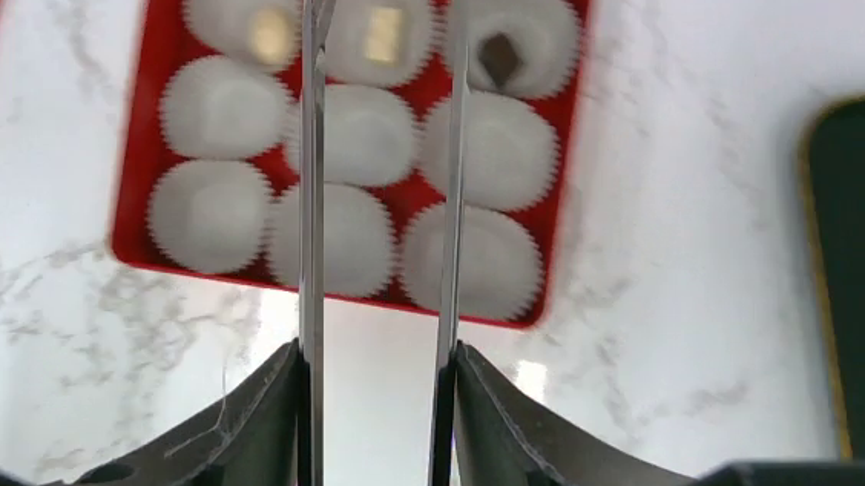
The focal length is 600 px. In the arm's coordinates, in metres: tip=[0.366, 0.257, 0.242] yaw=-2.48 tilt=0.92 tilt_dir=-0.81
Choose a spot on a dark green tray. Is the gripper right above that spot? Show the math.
Dark green tray: at (838, 158)
Going straight down, the gripper lands at: (426, 323)
Offset right in the picture ≈ 0.242 m
Offset up in the picture ≈ 0.096 m
Picture right, in the arm's axes = (cos(yaw), sin(yaw)) = (cos(-2.48), sin(-2.48)) = (-0.789, -0.614)
Picture up, in the arm's axes = (-sin(yaw), cos(yaw)) = (0.614, -0.789)
Move = offset right · picture right + offset up · picture up = 0.242 · (-0.789, -0.614) + 0.096 · (0.614, -0.789) = (-0.132, -0.224) m
Target = tip + move = (0.366, 0.257) + (-0.132, -0.224) = (0.234, 0.033) m
Length of the move = √((-0.132)² + (-0.224)²) = 0.260 m
Lined up (within 0.02 m)? 0.260 ≥ 0.02, so no
